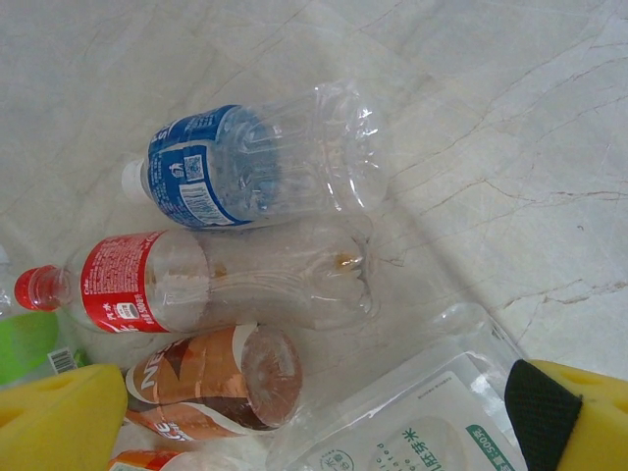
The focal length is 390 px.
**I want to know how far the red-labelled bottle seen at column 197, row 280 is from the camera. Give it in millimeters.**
210 millimeters

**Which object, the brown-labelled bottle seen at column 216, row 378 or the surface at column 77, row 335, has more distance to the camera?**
the surface at column 77, row 335

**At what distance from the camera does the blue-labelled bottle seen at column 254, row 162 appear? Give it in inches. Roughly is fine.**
7 inches

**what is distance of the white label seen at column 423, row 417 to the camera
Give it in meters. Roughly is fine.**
0.17 meters

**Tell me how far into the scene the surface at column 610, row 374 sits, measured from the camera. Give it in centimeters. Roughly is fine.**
19 centimeters

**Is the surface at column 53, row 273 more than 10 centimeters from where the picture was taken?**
yep

